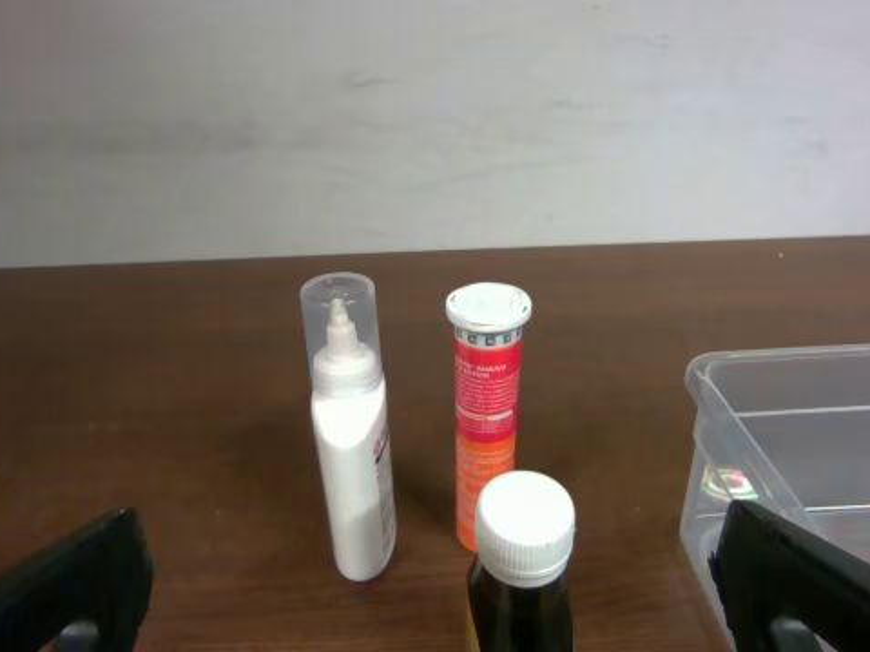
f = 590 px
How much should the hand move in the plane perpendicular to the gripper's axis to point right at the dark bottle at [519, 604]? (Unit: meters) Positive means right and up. +0.025, -0.082
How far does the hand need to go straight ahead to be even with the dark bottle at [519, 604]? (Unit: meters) 0.052
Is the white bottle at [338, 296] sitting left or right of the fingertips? left
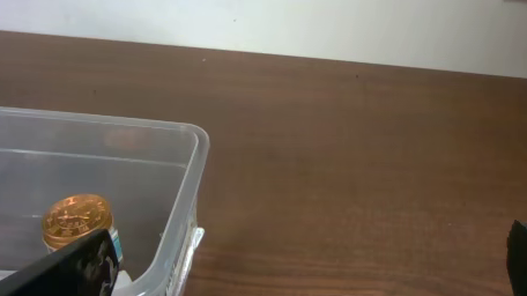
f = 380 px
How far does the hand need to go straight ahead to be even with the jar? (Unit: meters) 0.116
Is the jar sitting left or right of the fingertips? left
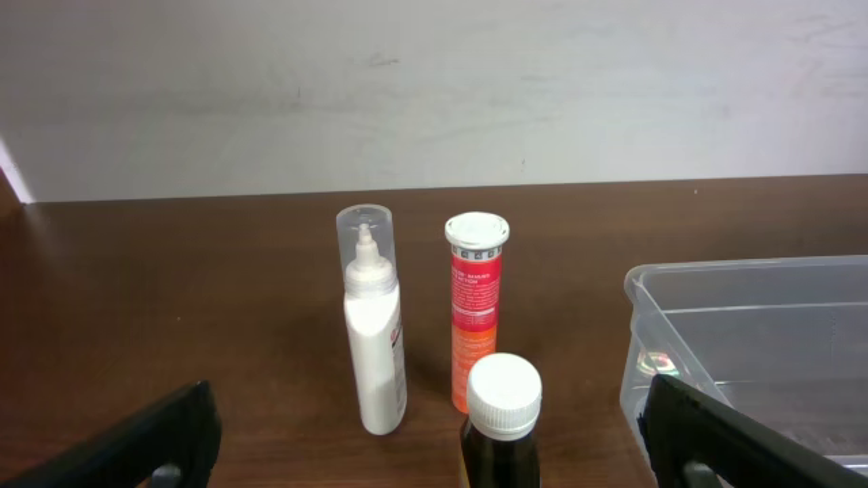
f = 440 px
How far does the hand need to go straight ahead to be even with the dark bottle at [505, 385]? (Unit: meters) 0.062
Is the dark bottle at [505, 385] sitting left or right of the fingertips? right
